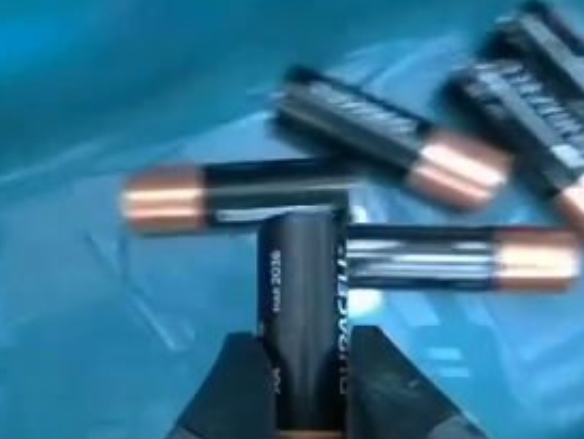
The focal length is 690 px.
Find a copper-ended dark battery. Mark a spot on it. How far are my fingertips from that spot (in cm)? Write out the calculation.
Where the fingertips would meet: pixel (269, 371), depth ≈ 10.9 cm
Copper-ended dark battery: pixel (448, 165), depth ≈ 14.0 cm
Ahead = object depth - fingertip depth = 14.0 - 10.9 = 3.1 cm
Right of the fingertips ≈ 4.0 cm
Down from the fingertips ≈ -3.6 cm
Total distance = √(ahead² + right² + down²) = √(3.1² + 4.0² + (-3.6)²) = 6.2 cm
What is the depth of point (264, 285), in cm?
10.0
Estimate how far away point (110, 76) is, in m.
0.13
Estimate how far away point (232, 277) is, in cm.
15.5
